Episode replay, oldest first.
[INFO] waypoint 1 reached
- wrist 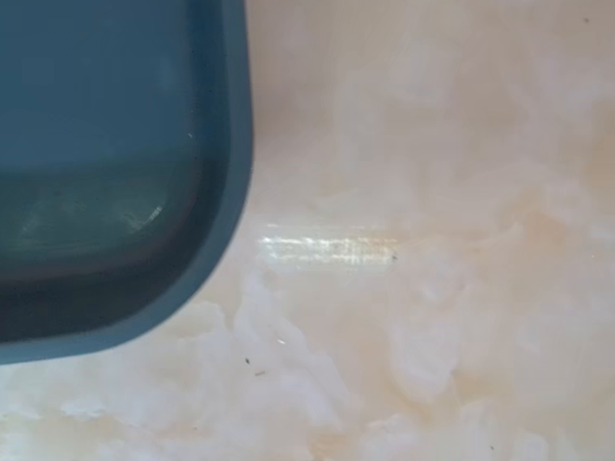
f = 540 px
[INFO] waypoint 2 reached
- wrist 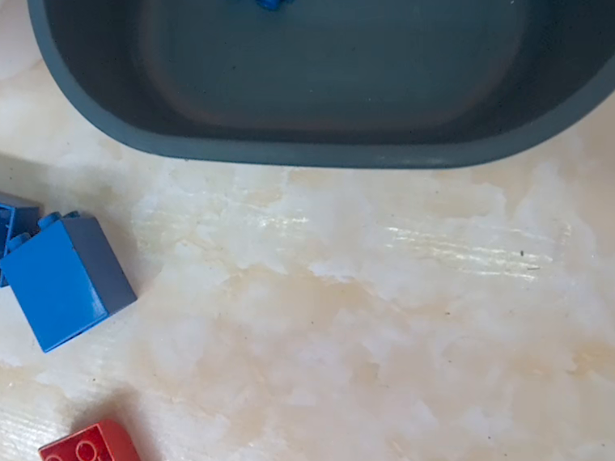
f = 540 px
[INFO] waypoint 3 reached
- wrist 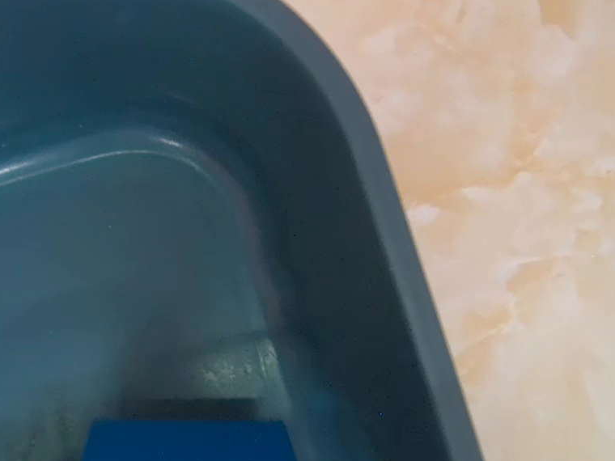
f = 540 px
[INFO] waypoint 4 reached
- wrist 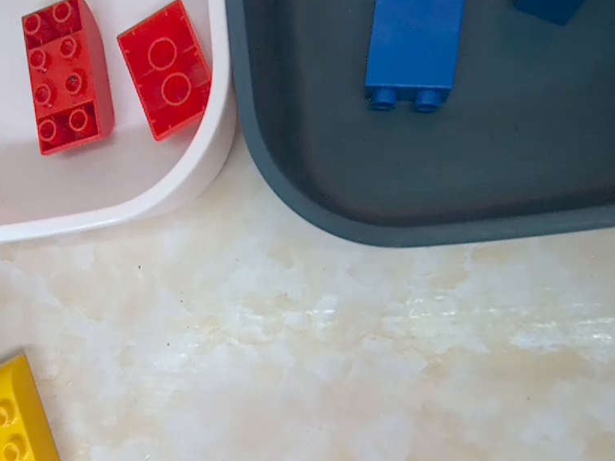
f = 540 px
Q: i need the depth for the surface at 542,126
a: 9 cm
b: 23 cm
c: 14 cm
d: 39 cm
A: b: 23 cm
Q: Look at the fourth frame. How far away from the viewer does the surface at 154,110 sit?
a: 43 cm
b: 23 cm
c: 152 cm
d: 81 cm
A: b: 23 cm
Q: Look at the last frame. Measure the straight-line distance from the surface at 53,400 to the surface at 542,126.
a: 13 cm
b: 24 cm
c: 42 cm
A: b: 24 cm
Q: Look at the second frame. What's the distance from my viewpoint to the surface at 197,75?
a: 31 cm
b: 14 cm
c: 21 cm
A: c: 21 cm
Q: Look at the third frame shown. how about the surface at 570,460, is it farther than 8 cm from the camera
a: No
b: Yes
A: b: Yes
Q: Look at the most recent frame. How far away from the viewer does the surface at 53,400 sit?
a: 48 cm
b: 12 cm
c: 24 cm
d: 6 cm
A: c: 24 cm
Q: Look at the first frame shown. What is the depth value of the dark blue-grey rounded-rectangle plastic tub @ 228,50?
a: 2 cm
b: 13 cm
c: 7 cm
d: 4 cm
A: b: 13 cm
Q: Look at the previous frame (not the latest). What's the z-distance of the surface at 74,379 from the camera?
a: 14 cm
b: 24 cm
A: a: 14 cm
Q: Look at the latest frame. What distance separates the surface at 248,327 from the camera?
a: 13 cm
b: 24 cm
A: b: 24 cm
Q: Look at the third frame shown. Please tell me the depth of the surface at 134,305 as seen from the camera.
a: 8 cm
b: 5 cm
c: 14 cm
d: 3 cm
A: c: 14 cm
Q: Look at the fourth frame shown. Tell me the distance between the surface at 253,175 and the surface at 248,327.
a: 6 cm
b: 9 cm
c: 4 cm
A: a: 6 cm
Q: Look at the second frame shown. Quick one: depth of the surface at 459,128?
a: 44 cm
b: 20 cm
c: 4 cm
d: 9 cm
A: b: 20 cm
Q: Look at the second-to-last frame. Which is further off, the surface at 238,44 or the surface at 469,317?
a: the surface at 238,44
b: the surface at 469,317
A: b: the surface at 469,317
